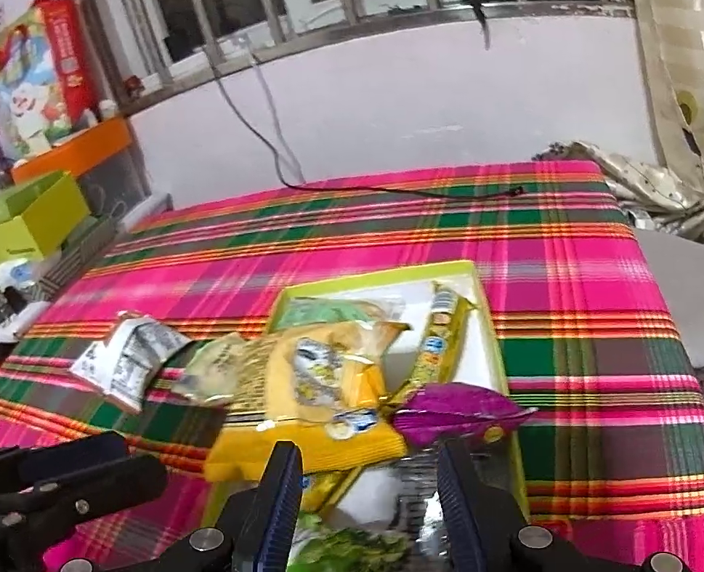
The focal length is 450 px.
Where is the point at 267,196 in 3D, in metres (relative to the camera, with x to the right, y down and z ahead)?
(-0.130, -0.140, 0.675)

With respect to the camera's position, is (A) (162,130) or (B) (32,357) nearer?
(B) (32,357)

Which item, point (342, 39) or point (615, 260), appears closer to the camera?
point (615, 260)

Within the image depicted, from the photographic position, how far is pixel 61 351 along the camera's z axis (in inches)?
17.95

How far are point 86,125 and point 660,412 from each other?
1.017 meters

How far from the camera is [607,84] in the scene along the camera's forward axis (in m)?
0.591

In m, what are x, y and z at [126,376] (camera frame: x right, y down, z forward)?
(-0.190, 0.071, 0.336)

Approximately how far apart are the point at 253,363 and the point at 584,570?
0.190 metres

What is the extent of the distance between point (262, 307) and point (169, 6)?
793 mm

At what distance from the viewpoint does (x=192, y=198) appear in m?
0.963

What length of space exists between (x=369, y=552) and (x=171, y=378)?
0.262 meters

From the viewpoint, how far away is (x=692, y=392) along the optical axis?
0.212 meters

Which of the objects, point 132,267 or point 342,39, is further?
point 342,39

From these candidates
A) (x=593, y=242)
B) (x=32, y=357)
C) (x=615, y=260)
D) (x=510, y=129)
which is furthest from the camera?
(x=510, y=129)

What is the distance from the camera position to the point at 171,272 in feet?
1.766

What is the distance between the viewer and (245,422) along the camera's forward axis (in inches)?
7.94

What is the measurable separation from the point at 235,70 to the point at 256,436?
2.537 ft

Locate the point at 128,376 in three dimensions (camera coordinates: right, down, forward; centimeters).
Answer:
(-18.8, 7.2, 33.6)

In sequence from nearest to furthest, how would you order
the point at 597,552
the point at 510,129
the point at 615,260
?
the point at 597,552 < the point at 615,260 < the point at 510,129

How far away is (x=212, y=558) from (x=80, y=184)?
2.971 feet

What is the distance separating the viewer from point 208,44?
755mm

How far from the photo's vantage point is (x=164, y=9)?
77.8 cm

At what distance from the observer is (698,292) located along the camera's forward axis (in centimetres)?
51.3
